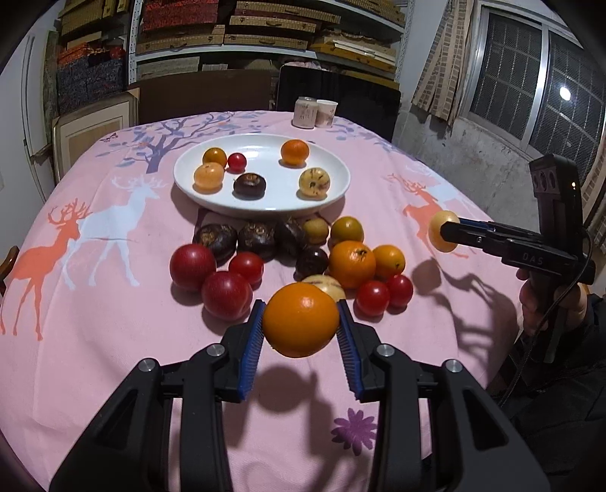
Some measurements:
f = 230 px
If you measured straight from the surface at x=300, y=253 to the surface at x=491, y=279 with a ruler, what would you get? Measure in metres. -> 0.286
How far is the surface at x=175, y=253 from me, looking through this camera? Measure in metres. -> 0.173
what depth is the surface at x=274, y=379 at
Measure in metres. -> 0.147
